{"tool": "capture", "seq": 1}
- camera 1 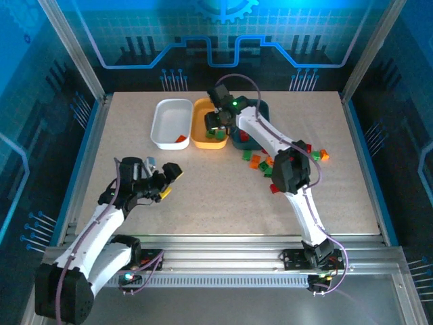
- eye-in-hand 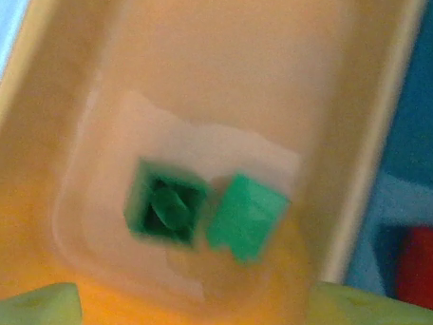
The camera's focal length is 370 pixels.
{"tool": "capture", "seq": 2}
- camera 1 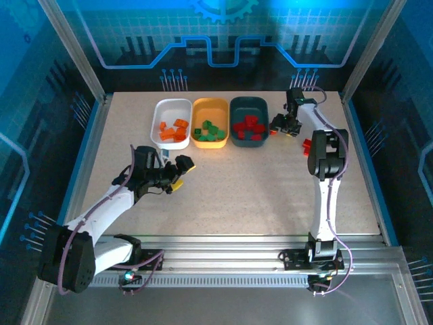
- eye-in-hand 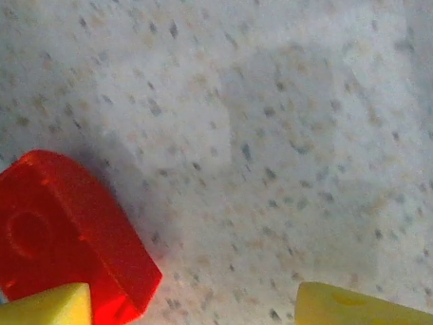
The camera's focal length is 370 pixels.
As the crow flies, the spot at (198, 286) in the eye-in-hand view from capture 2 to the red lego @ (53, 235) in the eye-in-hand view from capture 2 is 4.5 cm.
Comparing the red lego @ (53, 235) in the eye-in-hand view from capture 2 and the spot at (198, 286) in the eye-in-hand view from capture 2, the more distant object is the spot at (198, 286) in the eye-in-hand view from capture 2.
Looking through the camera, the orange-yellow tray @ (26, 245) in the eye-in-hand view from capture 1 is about 19.4 cm away.
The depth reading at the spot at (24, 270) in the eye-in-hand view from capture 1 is 18.4 cm.
